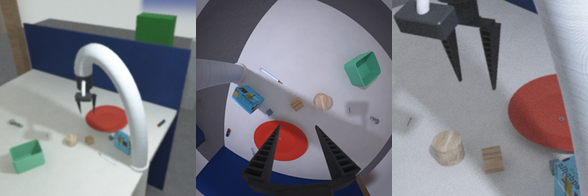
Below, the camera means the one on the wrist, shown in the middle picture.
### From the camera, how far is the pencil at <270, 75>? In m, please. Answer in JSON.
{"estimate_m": 0.314}

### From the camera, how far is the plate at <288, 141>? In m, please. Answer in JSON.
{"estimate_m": 0.377}

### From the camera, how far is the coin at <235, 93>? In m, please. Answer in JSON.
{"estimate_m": 0.251}

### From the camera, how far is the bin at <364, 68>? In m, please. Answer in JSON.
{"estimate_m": 0.300}

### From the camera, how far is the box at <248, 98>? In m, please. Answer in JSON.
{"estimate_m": 0.255}

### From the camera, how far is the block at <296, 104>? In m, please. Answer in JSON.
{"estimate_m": 0.306}

